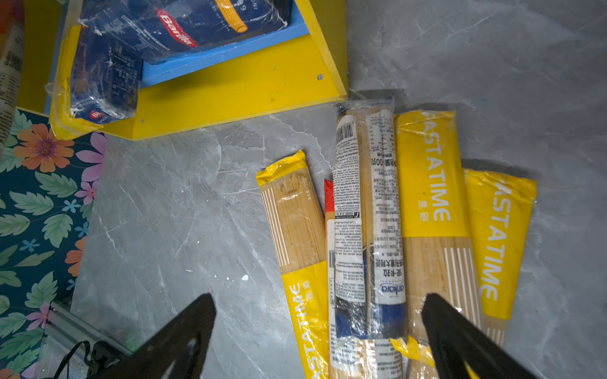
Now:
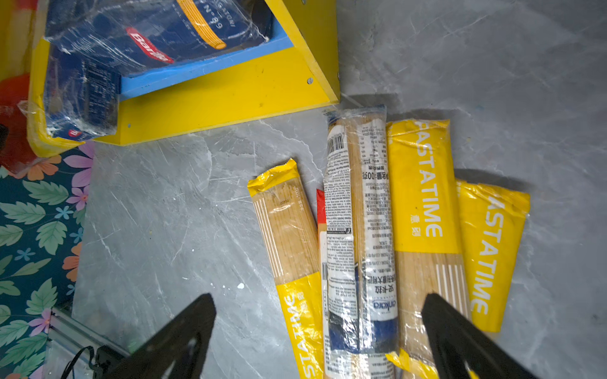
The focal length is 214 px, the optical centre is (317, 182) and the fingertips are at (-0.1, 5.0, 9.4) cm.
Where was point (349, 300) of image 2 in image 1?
[356, 283]
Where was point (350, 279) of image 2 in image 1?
[358, 262]
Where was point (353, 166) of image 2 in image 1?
[362, 153]
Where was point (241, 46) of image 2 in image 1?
[261, 31]
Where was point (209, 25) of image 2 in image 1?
[234, 7]
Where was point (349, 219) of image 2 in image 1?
[358, 204]
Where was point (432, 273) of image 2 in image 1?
[441, 256]
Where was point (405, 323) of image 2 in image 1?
[413, 309]
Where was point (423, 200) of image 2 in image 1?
[431, 185]
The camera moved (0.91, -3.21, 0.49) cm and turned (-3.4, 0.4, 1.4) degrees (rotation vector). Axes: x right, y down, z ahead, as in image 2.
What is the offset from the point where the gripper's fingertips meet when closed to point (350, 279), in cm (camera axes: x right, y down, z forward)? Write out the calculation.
In image 1: (358, 262)
Lens distortion: small
Corrected for the turn = (358, 262) rotated by (3.4, -0.4, -1.4) degrees = (357, 247)
Disparity in y = 247 − 279 = -32 px
Pixels from centre = 247 − 182 = 65 px
Depth = (focal length × move down − pixels from centre × move ahead) / disparity = (214 × (-3.21) − 65 × 0.49) / (-32) = (-686.94 − 31.85) / (-32) = -718.79 / (-32) = 22.5 cm
Right of the camera ≈ 3.5 cm
Down from the camera ≈ 9.6 cm
Offset = (right, down, depth) − fingertips = (3.5, 9.6, 22.5) − (-0.1, 5.0, 9.4) = (3.6, 4.6, 13.1) cm
Is that point where the fingertips would close? no
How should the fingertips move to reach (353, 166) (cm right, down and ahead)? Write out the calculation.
In image 1: (362, 153)
Lens distortion: small
Corrected for the turn = (362, 153) rotated by (3.4, -0.4, -1.4) degrees = (360, 139)
Disparity in y = 139 − 166 = -27 px
Pixels from centre = 139 − 182 = -43 px
Depth = (focal length × move down − pixels from centre × move ahead) / disparity = (214 × (-3.21) − (-43) × 0.49) / (-27) = (-686.94 − (-21.07)) / (-27) = -665.87 / (-27) = 24.7 cm
Right of the camera ≈ 4.2 cm
Down from the camera ≈ -1.7 cm
Offset = (right, down, depth) − fingertips = (4.2, -1.7, 24.7) − (-0.1, 5.0, 9.4) = (4.3, -6.7, 15.3) cm
Is that point where the fingertips would close? no
